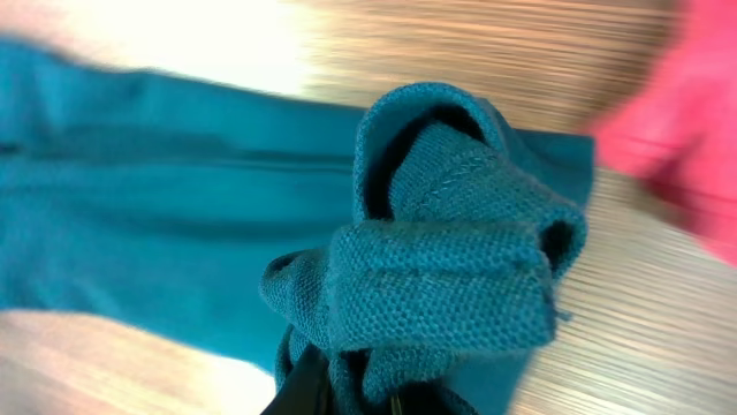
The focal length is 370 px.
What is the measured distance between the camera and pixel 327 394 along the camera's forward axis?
2.57 inches

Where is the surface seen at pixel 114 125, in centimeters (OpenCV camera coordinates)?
(-15.9, -5.2, 23.5)

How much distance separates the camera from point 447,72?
0.566 ft

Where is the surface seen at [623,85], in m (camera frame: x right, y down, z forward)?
(0.107, -0.050, 0.153)

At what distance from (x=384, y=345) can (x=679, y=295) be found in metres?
0.166

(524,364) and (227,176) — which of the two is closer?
(524,364)

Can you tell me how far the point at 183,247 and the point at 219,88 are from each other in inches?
3.88

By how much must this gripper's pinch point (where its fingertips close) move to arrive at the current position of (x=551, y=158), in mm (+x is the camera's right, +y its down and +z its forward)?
(82, -56, 69)

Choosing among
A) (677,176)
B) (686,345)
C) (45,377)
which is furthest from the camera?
(45,377)

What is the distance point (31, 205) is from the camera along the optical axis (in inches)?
10.41

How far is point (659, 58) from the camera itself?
0.484 feet

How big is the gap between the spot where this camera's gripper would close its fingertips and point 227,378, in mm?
199

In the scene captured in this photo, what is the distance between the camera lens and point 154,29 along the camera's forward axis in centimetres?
21.6

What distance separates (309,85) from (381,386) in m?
0.163

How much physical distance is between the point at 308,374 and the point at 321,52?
0.163m

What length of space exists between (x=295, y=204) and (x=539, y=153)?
12.4 centimetres

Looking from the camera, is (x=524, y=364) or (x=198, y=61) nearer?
(x=524, y=364)

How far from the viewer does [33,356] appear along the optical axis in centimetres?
31.4

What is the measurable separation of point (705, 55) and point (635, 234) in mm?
72

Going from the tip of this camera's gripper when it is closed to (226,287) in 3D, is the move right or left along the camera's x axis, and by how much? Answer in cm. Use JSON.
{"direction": "left", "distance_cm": 8.3}

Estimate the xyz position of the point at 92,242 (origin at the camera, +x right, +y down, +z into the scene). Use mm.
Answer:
(-186, 25, 253)

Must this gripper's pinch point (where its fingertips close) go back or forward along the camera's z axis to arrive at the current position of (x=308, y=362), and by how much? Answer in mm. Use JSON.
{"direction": "back", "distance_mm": 23}

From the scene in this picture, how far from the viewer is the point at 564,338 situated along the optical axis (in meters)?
0.179

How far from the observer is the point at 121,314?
0.851ft

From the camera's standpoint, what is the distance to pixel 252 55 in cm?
20.0

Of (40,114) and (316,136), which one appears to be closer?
(316,136)

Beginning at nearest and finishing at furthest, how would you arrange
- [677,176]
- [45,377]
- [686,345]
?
[677,176], [686,345], [45,377]
